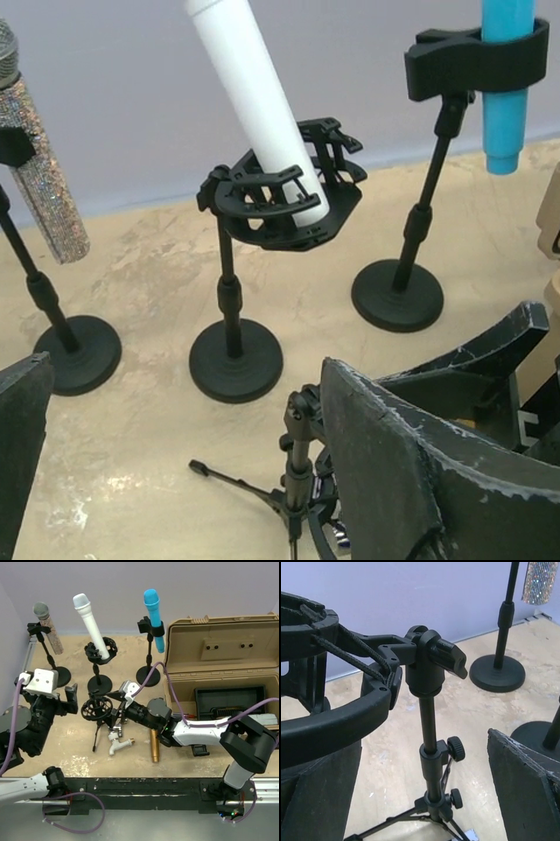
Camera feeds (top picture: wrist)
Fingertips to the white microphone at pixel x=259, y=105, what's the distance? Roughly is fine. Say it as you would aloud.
twenty-one centimetres
